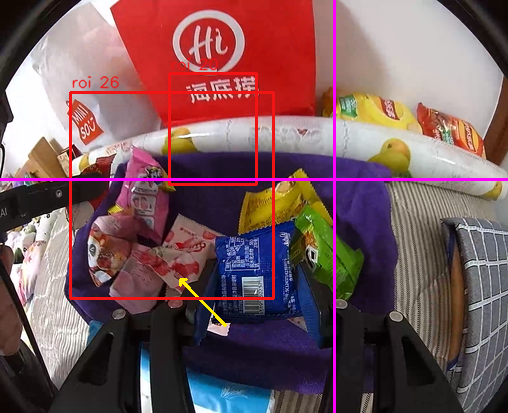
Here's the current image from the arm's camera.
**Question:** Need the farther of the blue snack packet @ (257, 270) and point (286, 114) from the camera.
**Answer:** Point (286, 114)

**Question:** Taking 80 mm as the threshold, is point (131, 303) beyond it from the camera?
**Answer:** Yep

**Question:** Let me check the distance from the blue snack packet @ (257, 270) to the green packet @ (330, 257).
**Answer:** 47 mm

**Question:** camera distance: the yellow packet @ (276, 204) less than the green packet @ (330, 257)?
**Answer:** Nope

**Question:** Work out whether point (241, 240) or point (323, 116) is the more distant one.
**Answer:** Point (323, 116)

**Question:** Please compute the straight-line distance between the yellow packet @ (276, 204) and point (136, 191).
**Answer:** 140 mm

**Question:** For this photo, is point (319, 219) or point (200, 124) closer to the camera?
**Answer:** Point (319, 219)

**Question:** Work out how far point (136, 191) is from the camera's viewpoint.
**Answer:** 168 mm

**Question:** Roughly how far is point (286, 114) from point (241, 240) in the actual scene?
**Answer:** 173 mm

